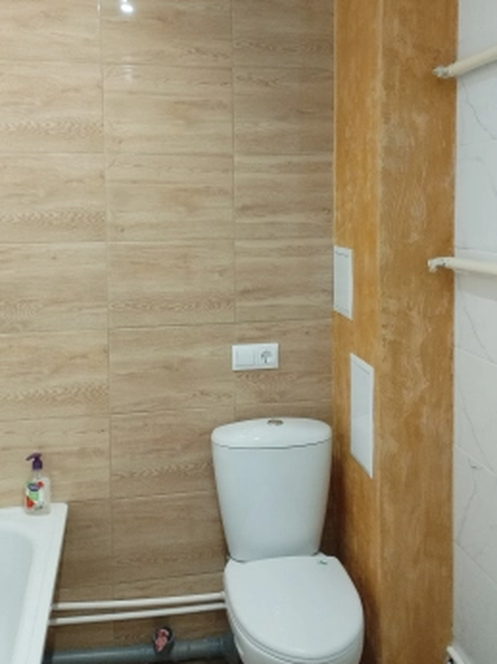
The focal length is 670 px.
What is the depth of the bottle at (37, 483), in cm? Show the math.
Opposite edges: (37, 452), (37, 514)
Physical size ≈ 18.6 cm
Apparent size = 514 - 452 = 62 px
Depth = focal length * physical size / apparent size = 670 * 18.6 / 62 = 201.0 cm
